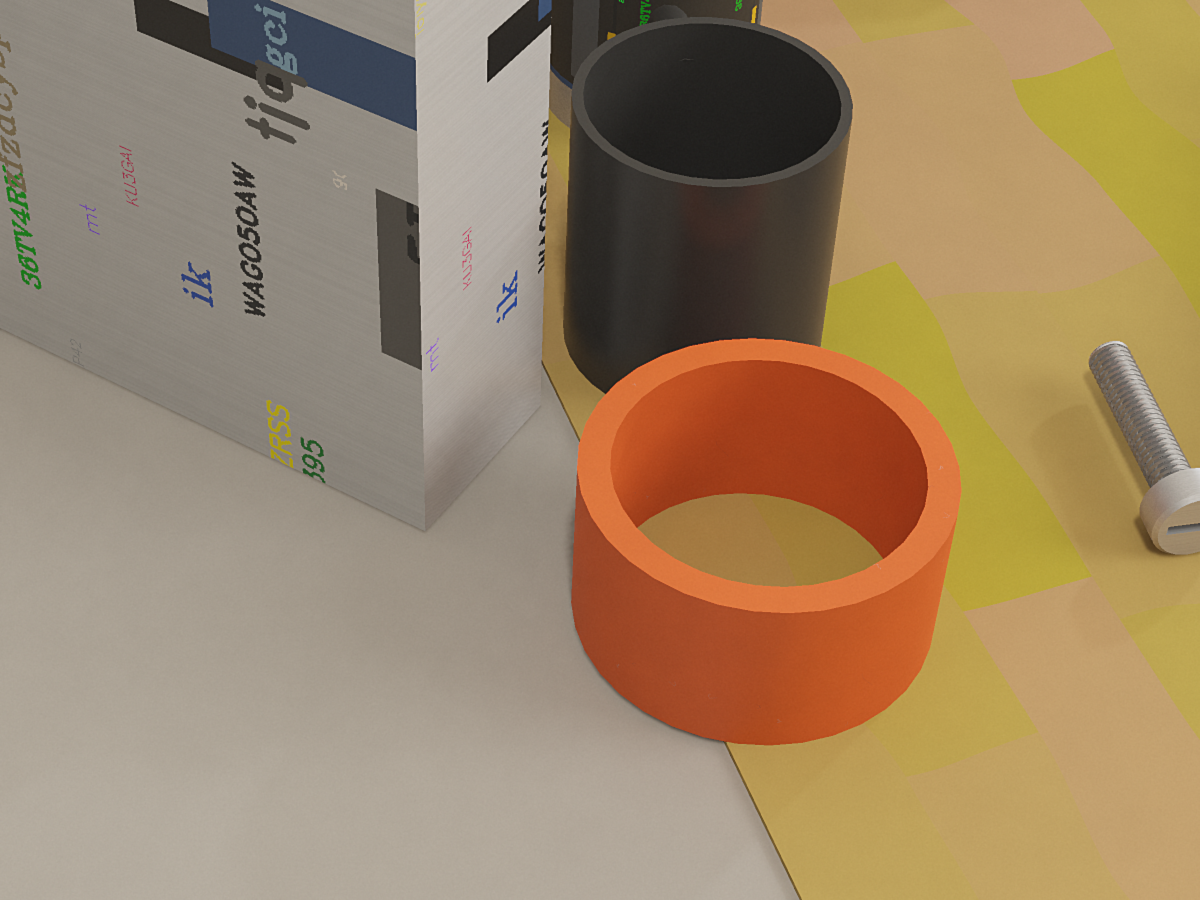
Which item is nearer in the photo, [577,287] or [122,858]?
[122,858]

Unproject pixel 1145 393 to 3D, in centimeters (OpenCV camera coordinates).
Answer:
(14.6, -1.5, 64.1)

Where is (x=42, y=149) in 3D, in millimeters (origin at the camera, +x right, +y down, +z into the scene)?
(-141, -76, 606)

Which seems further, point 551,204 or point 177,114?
point 551,204

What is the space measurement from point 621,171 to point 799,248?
2.07 inches

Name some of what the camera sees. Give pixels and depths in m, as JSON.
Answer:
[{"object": "mug", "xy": [692, 233], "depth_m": 0.605}]

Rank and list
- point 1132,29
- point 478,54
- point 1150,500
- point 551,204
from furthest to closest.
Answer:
point 1132,29 → point 551,204 → point 1150,500 → point 478,54

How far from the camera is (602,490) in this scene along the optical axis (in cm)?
56.4

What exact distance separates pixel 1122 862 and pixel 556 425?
193 mm

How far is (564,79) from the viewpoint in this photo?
0.731m

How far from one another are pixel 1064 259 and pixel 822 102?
10.9 cm

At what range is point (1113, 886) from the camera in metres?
0.548

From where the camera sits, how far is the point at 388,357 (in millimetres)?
583

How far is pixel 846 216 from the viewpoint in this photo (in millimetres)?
716

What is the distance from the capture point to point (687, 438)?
0.612m

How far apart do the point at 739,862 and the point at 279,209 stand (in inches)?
7.40

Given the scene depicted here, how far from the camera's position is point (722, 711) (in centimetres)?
56.6

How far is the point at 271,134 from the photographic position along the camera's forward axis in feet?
1.822
